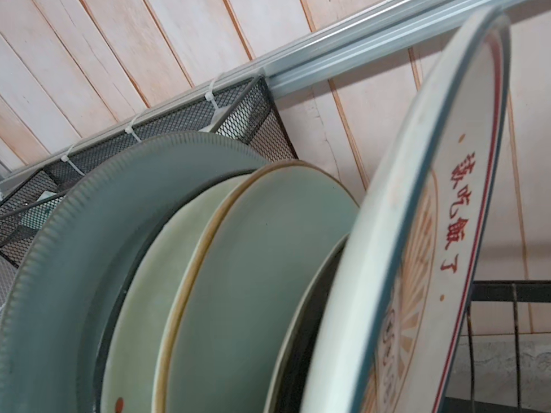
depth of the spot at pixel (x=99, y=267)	0.146 metres
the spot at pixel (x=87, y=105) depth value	0.477 metres
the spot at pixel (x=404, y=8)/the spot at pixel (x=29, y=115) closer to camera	The spot at pixel (x=404, y=8)
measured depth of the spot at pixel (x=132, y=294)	0.136 metres
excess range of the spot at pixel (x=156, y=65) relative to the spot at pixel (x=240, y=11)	0.056 metres
